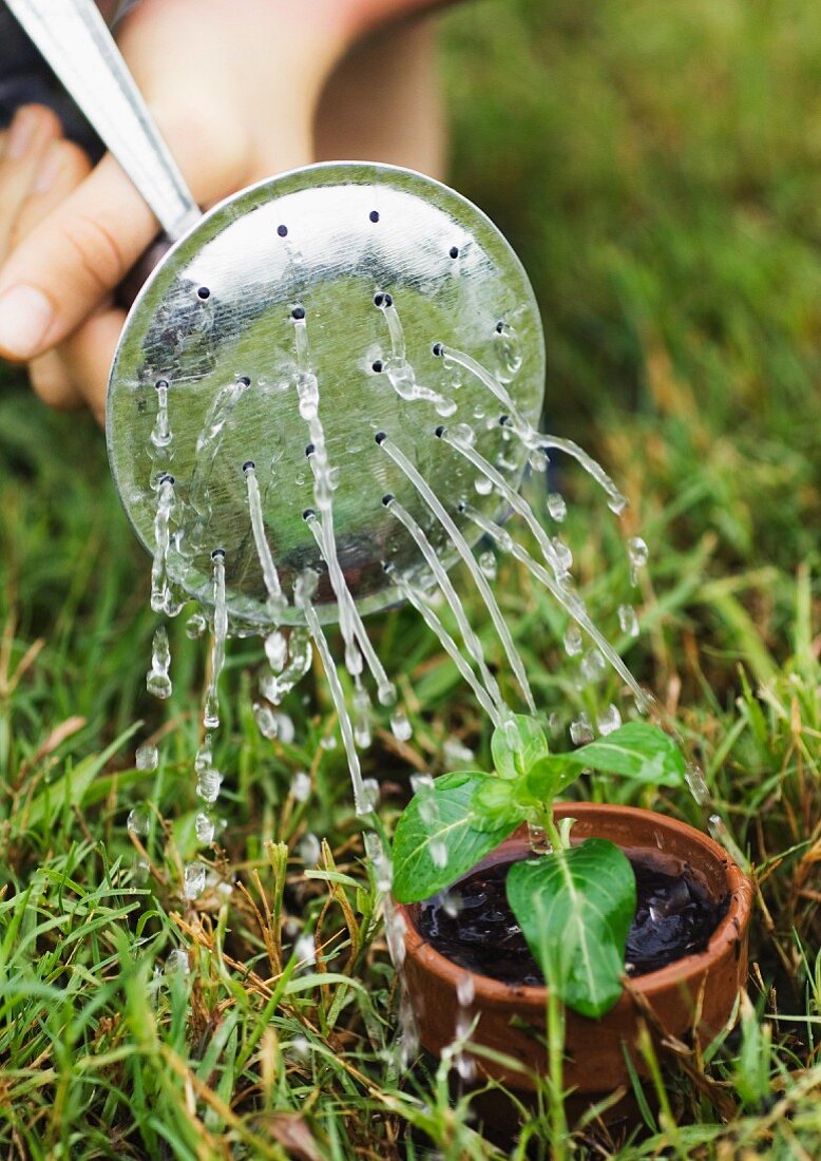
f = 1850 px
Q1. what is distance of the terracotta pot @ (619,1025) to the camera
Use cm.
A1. ~42.4 centimeters

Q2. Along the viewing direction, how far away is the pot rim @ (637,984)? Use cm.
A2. ~42.0 centimeters

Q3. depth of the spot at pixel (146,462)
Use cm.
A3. ~48.9 centimeters

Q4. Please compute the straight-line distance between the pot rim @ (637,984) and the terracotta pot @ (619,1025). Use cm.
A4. ~1.2 centimeters

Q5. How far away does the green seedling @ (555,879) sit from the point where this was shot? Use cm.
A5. ~43.5 centimeters

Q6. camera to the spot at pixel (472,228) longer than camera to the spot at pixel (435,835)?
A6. yes

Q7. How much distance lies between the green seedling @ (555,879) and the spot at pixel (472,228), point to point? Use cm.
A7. ~18.5 centimeters

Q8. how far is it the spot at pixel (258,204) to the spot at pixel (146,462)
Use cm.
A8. ~7.4 centimeters

